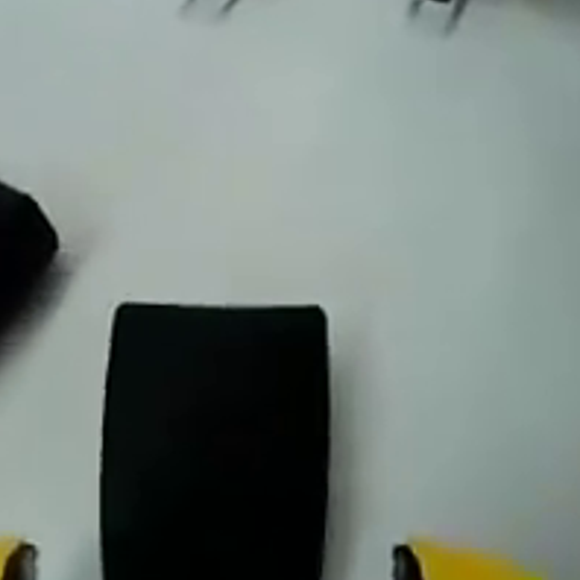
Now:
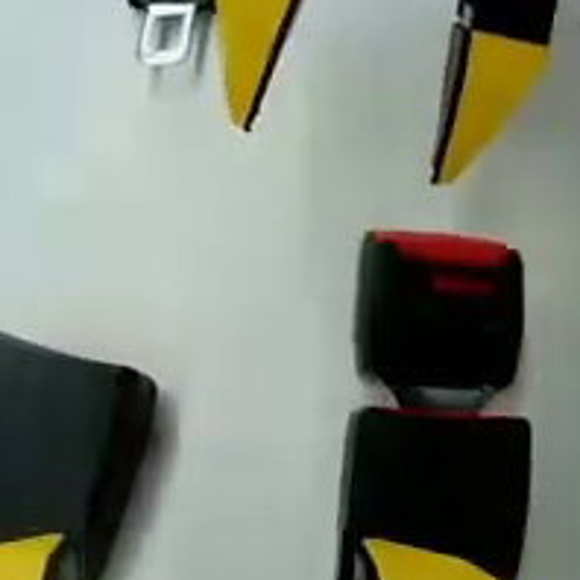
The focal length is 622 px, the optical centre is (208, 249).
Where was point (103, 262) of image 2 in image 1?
[70, 136]
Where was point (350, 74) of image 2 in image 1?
[374, 45]
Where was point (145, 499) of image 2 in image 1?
[4, 355]
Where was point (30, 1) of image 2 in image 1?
out of view
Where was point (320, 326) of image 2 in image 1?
[249, 247]
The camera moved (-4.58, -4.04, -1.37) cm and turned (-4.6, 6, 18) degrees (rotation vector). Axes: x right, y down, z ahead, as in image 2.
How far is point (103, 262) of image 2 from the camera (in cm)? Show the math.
Same point in image 1: (70, 136)
Lens distortion: small
Corrected for the turn = (70, 136) rotated by (4.6, -6, -18) degrees = (-40, 141)
Disparity in x = -40 − 103 = -143 px
Pixels from centre = -40 − 208 = -248 px
Depth = (focal length × move right − pixels from centre × move ahead) ÷ disparity = (622 × (-4.58) − (-248) × (-1.37)) ÷ (-143) = (-2848.76 − 339.76) ÷ (-143) = -3188.52 ÷ (-143) = 22.3 cm
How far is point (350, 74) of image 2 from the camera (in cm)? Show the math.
Same point in image 1: (374, 45)
Lens distortion: too large to triangulate
Estimated depth ≈ 23.9 cm
